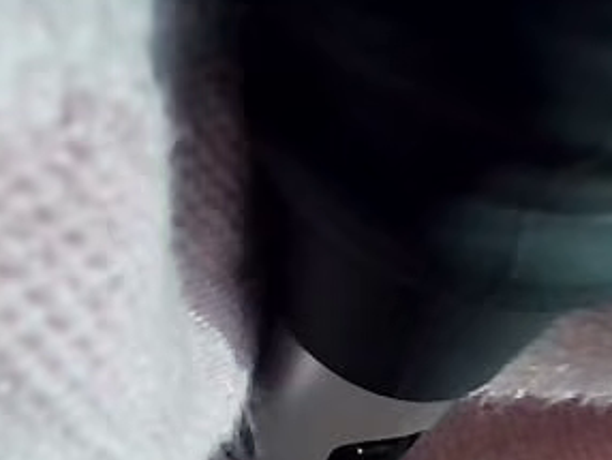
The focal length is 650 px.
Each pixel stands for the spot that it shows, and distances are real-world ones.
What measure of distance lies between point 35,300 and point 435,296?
43 millimetres

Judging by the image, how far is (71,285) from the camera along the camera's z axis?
65 mm

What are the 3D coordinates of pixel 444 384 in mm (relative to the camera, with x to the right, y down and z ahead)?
(16, 18, 77)

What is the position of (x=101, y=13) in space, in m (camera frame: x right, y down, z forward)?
(-0.020, -0.021, 0.063)

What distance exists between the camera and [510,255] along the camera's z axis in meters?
0.069

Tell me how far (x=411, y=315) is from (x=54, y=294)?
40mm

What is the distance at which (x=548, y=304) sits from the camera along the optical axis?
74 millimetres

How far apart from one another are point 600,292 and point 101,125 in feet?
0.187

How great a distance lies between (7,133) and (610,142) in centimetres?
5.5

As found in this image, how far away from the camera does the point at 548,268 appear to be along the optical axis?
2.78 inches

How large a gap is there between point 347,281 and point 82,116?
34mm

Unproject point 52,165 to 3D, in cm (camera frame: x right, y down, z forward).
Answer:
(-2.4, -0.6, 6.1)

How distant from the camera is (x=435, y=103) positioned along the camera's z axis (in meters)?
0.061

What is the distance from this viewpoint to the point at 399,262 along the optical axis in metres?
0.072

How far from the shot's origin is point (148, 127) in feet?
0.227

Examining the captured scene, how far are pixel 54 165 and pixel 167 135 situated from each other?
0.57 inches

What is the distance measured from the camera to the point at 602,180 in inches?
2.55

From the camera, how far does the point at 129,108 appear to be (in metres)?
0.067
